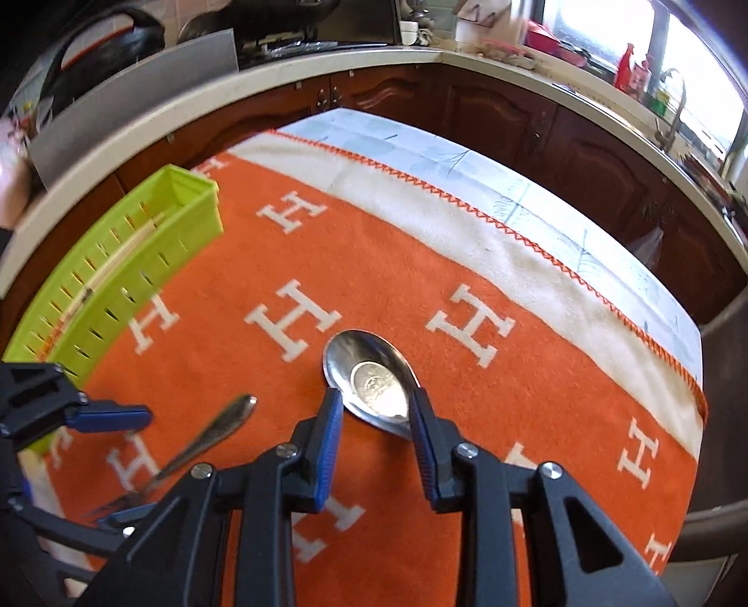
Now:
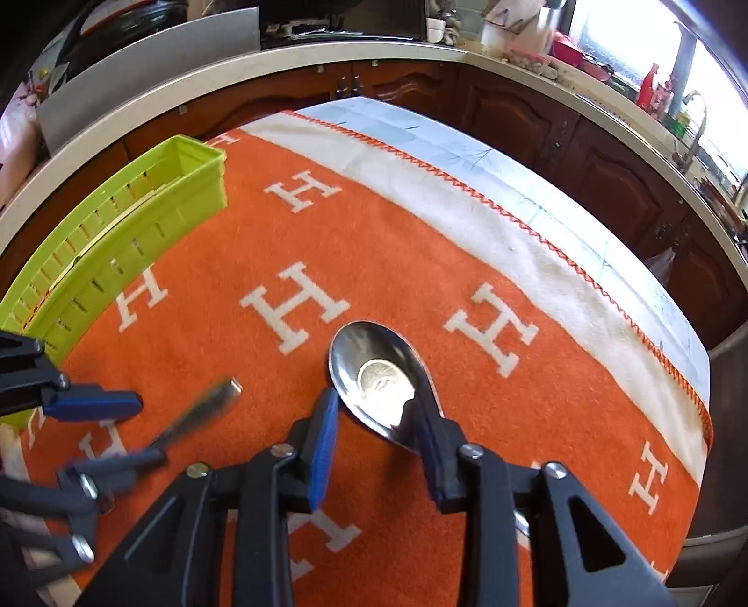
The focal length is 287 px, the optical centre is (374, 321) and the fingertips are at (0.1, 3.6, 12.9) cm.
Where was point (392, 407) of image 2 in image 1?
[383, 401]
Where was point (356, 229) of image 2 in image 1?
[343, 245]
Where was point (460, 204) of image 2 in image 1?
[438, 211]
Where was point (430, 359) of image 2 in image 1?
[415, 356]
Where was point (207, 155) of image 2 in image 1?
[201, 185]
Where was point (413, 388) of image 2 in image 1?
[400, 384]
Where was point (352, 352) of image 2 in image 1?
[343, 357]
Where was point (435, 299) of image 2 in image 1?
[417, 303]
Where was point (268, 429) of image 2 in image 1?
[278, 429]
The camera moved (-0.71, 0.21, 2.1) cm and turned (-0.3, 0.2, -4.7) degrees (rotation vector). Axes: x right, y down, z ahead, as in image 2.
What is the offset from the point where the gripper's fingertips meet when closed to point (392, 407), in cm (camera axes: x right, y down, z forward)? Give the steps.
In image 1: (383, 401)
Lens distortion: small
Without the rotation = (383, 401) rotated by (0.3, -0.2, 4.7) degrees = (375, 400)
Shift in x = 375 - 392 = -17 px
Pixels from centre = 375 - 374 = 1 px
Depth = (focal length * move right - pixels from centre * move ahead) / shift = (287 * (-0.71) - 1 * 2.1) / (-17) = (-203.77 - 2.1) / (-17) = -205.87 / (-17) = 12.1 cm
Right of the camera = (x - centre x) * depth / focal length = (392 - 374) * 12.1 / 287 = 0.8 cm
Down from the camera = (y - centre y) * depth / focal length = (407 - 321) * 12.1 / 287 = 3.6 cm
Offset = (right, down, depth) - fingertips = (0.8, 3.6, 12.1) - (0.1, 3.6, 12.9) = (0.7, 0.0, -0.8) cm
Would the fingertips close on that exact spot? yes
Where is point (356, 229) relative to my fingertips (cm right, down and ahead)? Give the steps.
In image 1: (343, 245)
Lens distortion: small
Without the rotation = (343, 245) rotated by (0.3, -0.2, 4.7) degrees = (348, 241)
Shift in y = 241 - 229 = 12 px
Pixels from centre = 241 - 321 = -80 px
Depth = (focal length * move down - pixels from centre * move ahead) / shift = (287 * 0.21 - (-80) * 2.1) / 12 = (60.27 - (-168)) / 12 = 228.27 / 12 = 19.0 cm
Right of the camera ~ -1.2 cm
Down from the camera ~ -6.4 cm
Offset = (right, down, depth) - fingertips = (-1.2, -6.4, 19.0) - (0.1, 3.6, 12.9) = (-1.3, -10.0, 6.1) cm
Would the fingertips close on that exact spot? no
